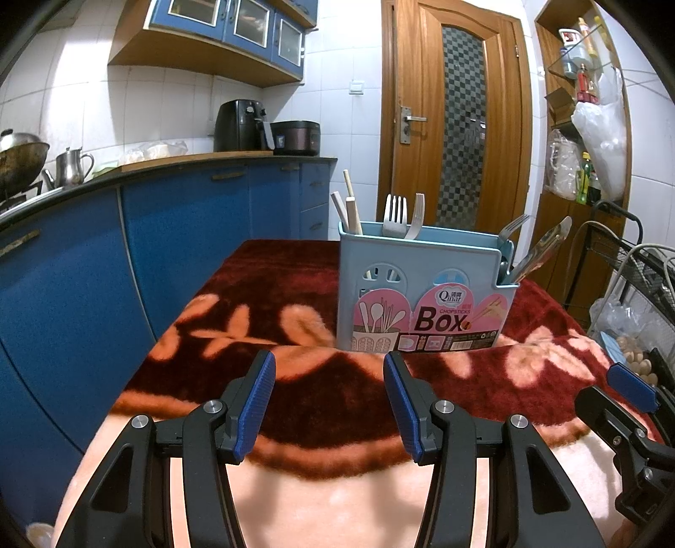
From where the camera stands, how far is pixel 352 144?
133.5cm

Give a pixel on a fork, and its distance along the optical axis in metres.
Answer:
(513, 226), 0.234 metres

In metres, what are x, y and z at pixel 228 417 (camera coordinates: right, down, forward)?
(-0.032, 0.040, 0.070)

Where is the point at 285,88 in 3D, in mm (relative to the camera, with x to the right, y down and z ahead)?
(-294, -1270, 1270)

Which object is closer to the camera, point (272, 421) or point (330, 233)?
point (272, 421)

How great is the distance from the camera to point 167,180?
502 millimetres

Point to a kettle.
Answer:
(72, 169)

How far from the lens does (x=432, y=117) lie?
3.076 ft

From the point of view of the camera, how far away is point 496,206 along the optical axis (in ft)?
3.758

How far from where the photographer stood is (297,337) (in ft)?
0.928

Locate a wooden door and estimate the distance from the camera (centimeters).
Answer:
(456, 118), 94.4 centimeters

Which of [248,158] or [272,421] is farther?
[248,158]

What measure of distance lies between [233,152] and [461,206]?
1066 millimetres

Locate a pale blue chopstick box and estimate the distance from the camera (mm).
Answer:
(423, 288), 214 mm

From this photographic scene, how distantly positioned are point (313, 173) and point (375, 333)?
119.8 cm

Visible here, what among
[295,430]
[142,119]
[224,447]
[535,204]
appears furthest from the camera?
[535,204]

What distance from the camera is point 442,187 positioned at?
111.1 centimetres

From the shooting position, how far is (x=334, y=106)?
1.252 m

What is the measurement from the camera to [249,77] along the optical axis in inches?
41.95

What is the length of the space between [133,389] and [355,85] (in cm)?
162.7
